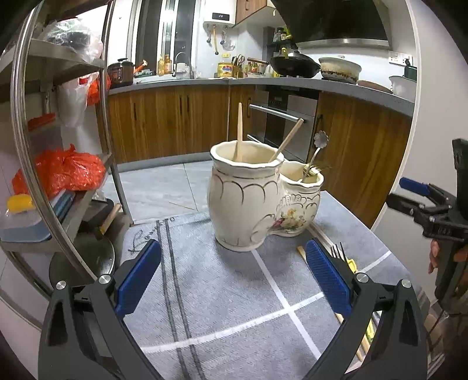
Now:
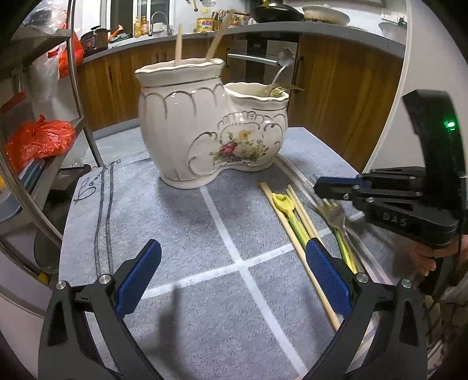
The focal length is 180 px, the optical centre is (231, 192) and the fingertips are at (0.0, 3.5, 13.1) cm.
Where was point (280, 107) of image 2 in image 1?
[317, 190]
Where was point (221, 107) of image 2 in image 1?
[279, 193]
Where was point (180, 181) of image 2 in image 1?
[238, 246]
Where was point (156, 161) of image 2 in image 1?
[221, 230]
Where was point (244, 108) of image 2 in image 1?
[292, 192]
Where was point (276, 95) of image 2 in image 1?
[313, 177]
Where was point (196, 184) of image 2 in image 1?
[249, 248]
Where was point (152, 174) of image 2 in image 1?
[208, 236]
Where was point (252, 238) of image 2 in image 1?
[295, 290]
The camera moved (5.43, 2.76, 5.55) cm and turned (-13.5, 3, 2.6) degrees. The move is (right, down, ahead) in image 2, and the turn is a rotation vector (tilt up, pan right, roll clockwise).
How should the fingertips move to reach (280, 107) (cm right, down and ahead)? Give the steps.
In image 1: (317, 190)
Lens distortion: too large to triangulate
Estimated depth: about 17.3 cm
Right of the camera: about 5.2 cm
Down from the camera: about -9.0 cm
From the fingertips = (right, down, depth) - fingertips = (5.2, -9.0, 17.3) - (0.0, 3.5, 13.1) = (5.2, -12.5, 4.2) cm
Is that point where the fingertips would close? no
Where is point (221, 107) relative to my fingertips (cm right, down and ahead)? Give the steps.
In image 1: (279, 193)
Lens distortion: small
Corrected for the turn = (279, 193) rotated by (13.5, -3, -2.6) degrees = (269, 148)
Shift in x = 269 - 221 = 48 px
Pixels from centre = 269 - 231 = 38 px
Depth = (focal length * move right - pixels from centre * move ahead) / shift = (180 * 5.43 - 38 * 5.55) / 48 = (977.4 - 210.9) / 48 = 766.5 / 48 = 16.0 cm
Right of the camera: about -1.0 cm
Down from the camera: about -8.2 cm
From the fingertips = (right, down, depth) - fingertips = (-1.0, -8.2, 16.0) - (0.0, 3.5, 13.1) = (-1.0, -11.7, 2.9) cm
Is that point where the fingertips would close? no
